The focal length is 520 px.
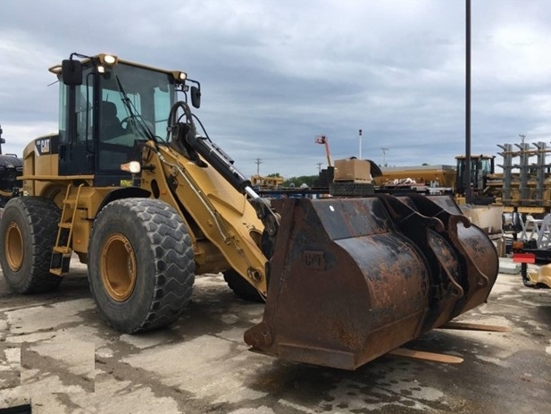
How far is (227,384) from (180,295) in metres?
1.16

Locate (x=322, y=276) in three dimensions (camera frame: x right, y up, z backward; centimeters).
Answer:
(31, -45, -339)

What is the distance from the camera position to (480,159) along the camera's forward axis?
23387 mm

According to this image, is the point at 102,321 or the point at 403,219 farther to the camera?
the point at 102,321

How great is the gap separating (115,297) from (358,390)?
2.59 m

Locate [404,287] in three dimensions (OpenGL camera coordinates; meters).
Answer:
(0.88, -0.55, -3.56)

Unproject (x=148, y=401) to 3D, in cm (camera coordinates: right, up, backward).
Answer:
(-85, -130, -350)

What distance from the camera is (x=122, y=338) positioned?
4834mm

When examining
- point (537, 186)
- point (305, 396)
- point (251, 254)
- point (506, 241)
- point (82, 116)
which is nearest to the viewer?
point (305, 396)

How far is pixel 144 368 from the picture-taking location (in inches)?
162

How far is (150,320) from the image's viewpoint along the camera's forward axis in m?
4.67

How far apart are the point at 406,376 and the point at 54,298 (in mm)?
4776

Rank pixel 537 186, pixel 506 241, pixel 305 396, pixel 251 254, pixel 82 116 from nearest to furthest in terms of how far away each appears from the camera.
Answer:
pixel 305 396 → pixel 251 254 → pixel 82 116 → pixel 506 241 → pixel 537 186

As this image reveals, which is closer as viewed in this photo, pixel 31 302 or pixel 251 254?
pixel 251 254

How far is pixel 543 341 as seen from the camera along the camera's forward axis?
16.1 ft

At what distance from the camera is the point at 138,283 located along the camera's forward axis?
4717mm

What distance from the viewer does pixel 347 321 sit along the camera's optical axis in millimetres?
3258

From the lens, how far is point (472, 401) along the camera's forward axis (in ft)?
11.5

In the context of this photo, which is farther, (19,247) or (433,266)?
(19,247)

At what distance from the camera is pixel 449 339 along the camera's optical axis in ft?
15.8

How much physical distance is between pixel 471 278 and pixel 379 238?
3.05ft

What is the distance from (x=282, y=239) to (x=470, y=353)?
209 centimetres

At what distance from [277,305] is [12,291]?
5.07 meters
